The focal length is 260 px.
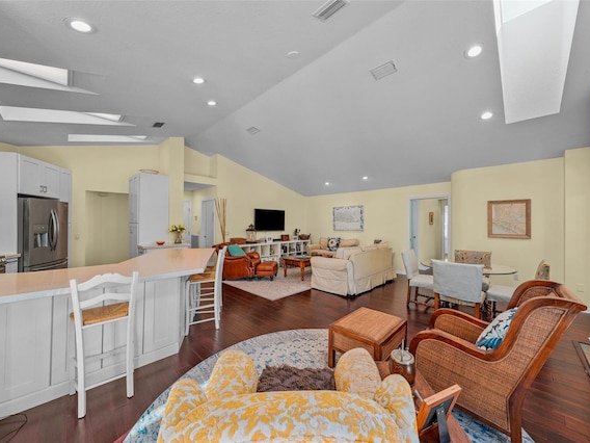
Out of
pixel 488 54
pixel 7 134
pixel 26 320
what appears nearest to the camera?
pixel 26 320

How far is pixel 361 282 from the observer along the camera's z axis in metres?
4.88

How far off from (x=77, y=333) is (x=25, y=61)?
8.59ft

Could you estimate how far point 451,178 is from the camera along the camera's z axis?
5.67 m

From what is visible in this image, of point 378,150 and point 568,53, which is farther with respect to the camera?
point 378,150

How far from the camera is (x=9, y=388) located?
1.84 m

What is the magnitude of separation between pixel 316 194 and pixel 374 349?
712cm

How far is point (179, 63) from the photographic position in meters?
2.76

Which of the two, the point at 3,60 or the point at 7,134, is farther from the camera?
the point at 7,134

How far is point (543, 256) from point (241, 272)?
226 inches

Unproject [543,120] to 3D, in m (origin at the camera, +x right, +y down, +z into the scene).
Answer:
(3.63, -1.48, 3.66)

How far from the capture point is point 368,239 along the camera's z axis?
7582mm

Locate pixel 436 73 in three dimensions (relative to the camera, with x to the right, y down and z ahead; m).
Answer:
(1.79, -1.86, 3.19)

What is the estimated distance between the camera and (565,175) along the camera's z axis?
13.1 ft

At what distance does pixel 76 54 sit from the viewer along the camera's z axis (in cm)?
244

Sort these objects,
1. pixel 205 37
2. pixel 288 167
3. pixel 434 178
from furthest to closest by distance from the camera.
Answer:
pixel 288 167
pixel 434 178
pixel 205 37

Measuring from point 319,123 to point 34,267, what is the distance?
4.99m

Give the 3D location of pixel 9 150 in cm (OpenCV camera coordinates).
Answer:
(-489, -122, 456)

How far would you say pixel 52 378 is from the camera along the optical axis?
1.99 meters

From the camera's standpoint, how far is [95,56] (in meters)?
2.51

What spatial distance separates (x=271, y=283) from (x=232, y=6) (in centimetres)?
468

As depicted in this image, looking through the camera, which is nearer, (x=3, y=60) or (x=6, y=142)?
(x=3, y=60)

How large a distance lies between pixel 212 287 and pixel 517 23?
5694mm
